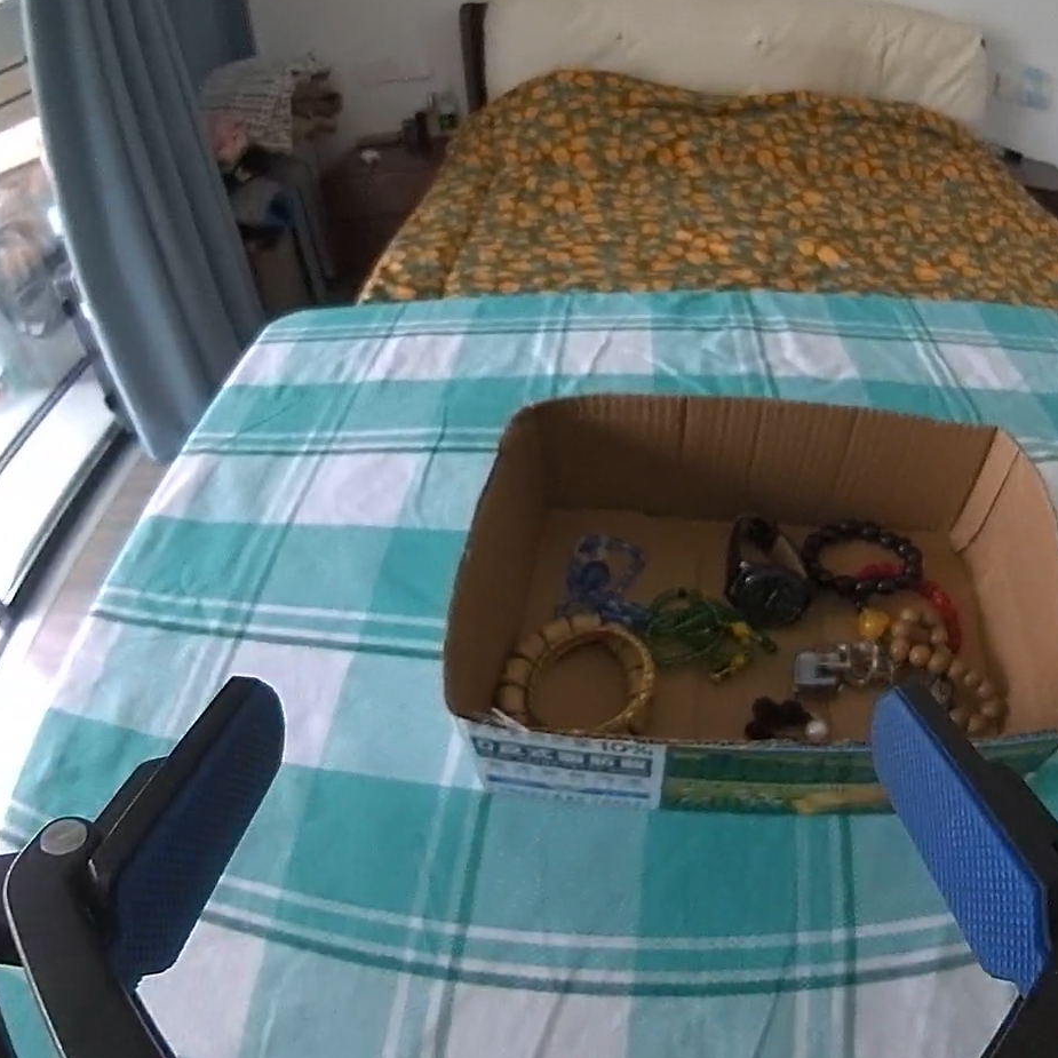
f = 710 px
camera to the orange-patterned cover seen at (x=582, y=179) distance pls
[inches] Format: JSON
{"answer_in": 67.5}
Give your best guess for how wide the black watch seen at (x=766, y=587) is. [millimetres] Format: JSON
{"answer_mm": 59}
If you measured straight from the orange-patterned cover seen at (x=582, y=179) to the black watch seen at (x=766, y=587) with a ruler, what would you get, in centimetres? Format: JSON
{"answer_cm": 159.2}
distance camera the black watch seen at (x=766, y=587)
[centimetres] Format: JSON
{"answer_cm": 37.0}
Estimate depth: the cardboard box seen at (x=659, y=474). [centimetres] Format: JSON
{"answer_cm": 42.4}
